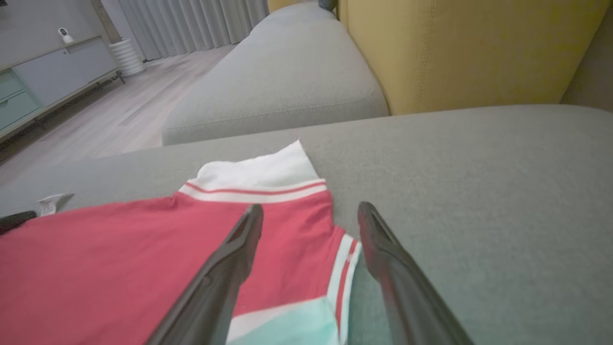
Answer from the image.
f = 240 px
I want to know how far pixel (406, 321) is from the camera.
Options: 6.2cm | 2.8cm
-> 6.2cm
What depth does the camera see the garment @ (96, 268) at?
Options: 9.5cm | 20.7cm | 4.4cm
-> 20.7cm
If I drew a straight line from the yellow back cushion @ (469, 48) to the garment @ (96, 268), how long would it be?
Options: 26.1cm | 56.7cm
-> 56.7cm
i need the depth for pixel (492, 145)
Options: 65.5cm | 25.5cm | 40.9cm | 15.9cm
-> 25.5cm
